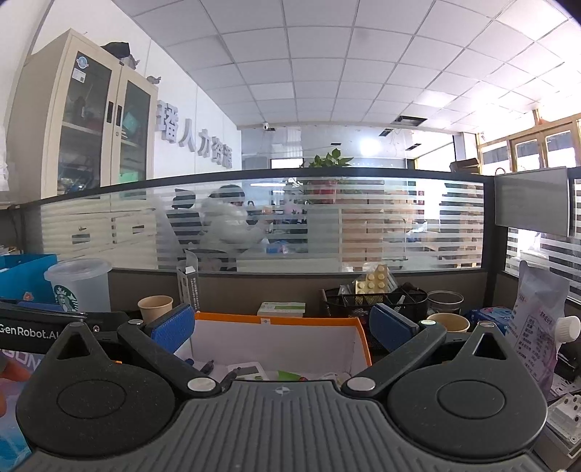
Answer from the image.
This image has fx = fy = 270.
Determine whether the surface at (357, 46) is positioned farther from the camera than the surface at (288, 354). Yes or no?
Answer:
yes
Determine whether the surface at (231, 152) is positioned farther from the camera than the surface at (99, 41). Yes or no?
Answer:
yes
Determine whether the surface at (159, 374) is positioned farther from the camera than the surface at (246, 20). Yes or no?
Answer:
no
Work out how far the surface at (454, 71) is from the camera's viewpoint. Give it in feet.
Answer:
roughly 7.3 feet
how far between the surface at (231, 152) and the surface at (246, 20)
Give it in feet.
Answer:
roughly 9.1 feet
